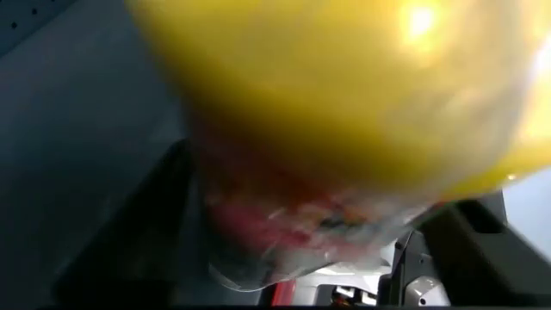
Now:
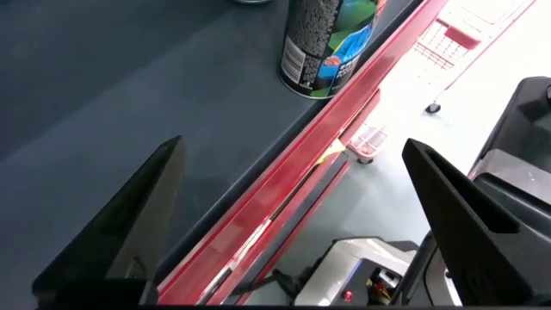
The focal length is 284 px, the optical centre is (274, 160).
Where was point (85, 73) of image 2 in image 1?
out of view
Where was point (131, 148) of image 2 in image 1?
out of view
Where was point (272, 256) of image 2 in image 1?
out of view
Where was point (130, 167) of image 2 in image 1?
out of view
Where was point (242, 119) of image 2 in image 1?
out of view
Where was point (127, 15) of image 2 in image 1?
out of view
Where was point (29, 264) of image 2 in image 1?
out of view
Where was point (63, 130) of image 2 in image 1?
out of view
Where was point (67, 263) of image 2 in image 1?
on the gripper
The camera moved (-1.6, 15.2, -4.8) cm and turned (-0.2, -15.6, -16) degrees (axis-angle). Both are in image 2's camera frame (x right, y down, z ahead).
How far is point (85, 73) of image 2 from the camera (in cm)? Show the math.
Match in image 1: out of view, so can't triangulate
Depth by eye ≈ 23.7 cm
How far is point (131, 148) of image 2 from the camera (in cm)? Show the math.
Match in image 1: out of view, so can't triangulate
Depth by eye ≈ 20.9 cm
